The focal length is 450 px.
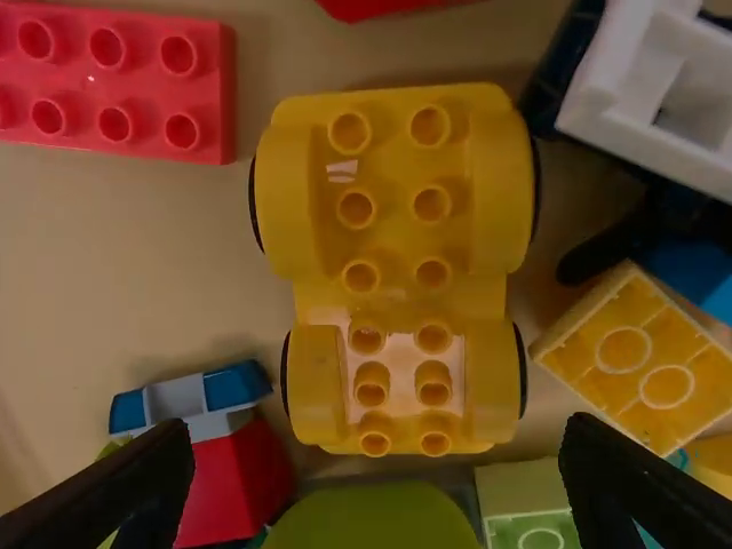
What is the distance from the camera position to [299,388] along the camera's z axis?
0.11 metres

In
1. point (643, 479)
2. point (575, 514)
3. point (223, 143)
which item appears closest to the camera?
point (643, 479)

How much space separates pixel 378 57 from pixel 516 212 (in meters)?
0.05

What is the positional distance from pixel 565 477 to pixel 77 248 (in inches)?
5.67

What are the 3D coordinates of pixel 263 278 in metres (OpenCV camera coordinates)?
(-0.033, 0.000, 0.132)

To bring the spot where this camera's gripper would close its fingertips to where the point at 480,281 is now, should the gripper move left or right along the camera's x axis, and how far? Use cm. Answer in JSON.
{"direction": "right", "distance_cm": 2.4}

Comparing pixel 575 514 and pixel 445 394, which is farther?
pixel 445 394

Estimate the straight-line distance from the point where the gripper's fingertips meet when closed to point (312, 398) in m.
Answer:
0.02

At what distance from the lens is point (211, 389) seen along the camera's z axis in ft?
0.43

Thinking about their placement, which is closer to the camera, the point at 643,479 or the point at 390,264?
the point at 643,479

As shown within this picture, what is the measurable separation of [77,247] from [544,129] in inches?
5.24

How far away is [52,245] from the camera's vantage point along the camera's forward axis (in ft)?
0.43

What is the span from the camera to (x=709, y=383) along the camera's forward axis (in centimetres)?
11.2

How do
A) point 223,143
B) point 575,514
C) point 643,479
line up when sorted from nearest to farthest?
point 643,479, point 575,514, point 223,143

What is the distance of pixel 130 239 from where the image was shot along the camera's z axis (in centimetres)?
13.0

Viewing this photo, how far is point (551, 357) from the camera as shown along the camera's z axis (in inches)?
4.44

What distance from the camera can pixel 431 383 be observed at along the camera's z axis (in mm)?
117

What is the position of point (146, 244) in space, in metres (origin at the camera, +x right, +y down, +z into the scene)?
(-0.067, -0.010, 0.131)

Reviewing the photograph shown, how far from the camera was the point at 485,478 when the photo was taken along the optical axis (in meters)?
0.14

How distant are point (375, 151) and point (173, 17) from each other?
0.182ft

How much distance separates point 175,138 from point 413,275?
6.6 cm

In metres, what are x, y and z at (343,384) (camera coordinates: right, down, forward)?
(-0.008, 0.027, 0.116)

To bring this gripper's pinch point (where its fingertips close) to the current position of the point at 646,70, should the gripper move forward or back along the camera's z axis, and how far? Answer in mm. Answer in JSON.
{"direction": "back", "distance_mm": 34}

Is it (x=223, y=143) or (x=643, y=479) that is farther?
(x=223, y=143)

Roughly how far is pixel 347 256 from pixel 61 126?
7.9 centimetres

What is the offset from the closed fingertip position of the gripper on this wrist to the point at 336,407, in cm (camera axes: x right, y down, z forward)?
(-1.0, -0.1, 2.0)

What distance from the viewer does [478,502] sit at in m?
0.14
